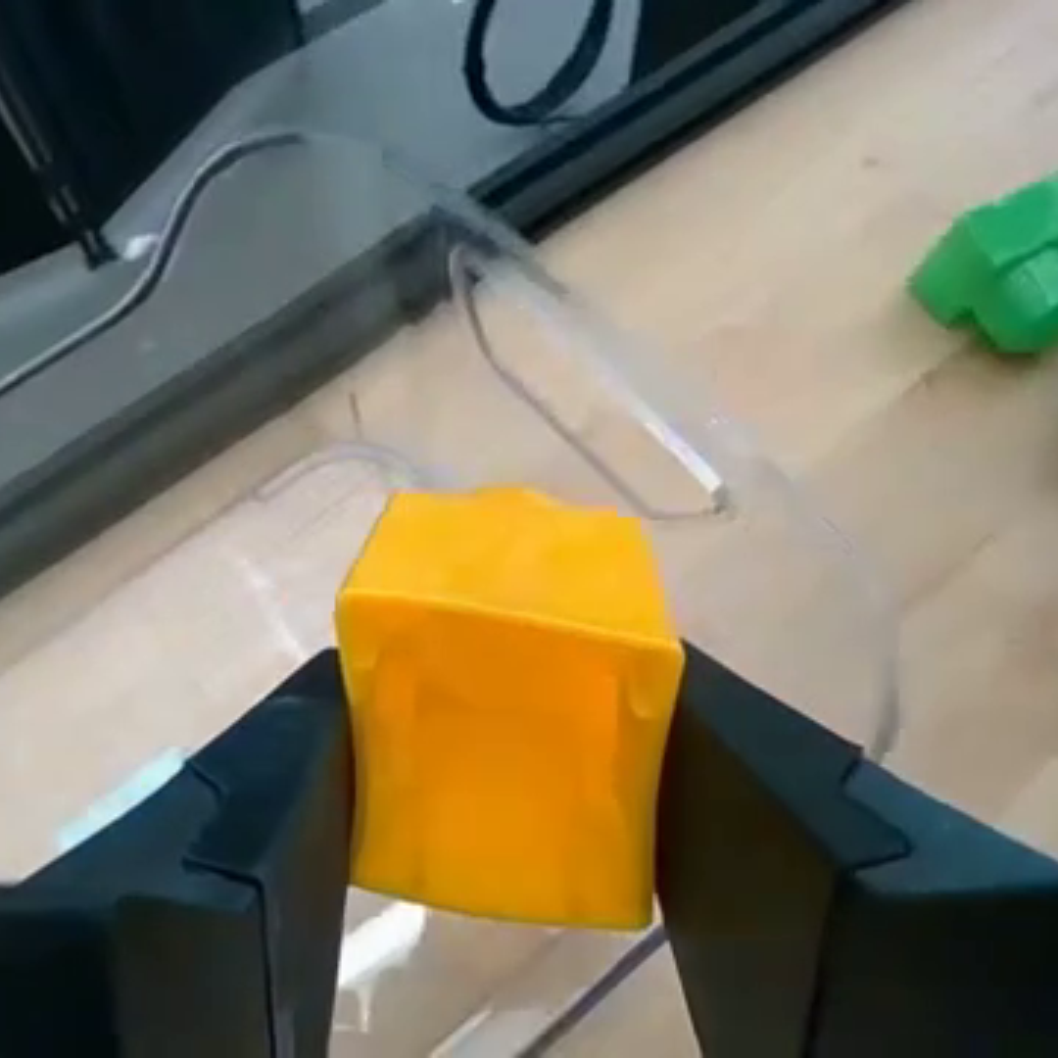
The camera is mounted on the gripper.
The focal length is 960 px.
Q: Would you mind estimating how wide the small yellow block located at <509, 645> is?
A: 0.030 metres
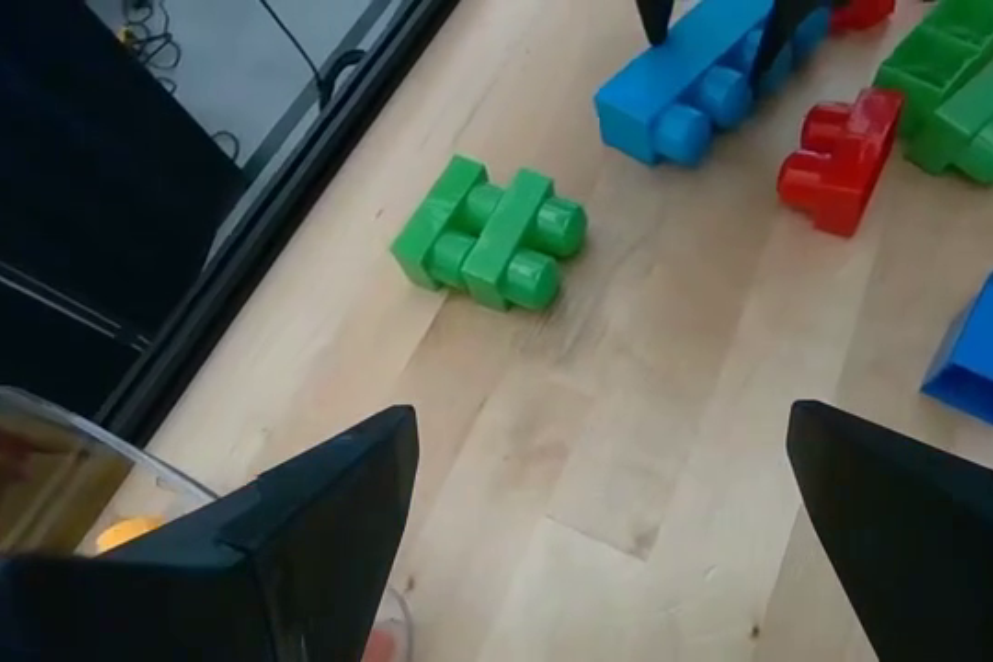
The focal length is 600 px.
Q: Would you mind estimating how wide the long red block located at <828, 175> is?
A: 0.041 metres
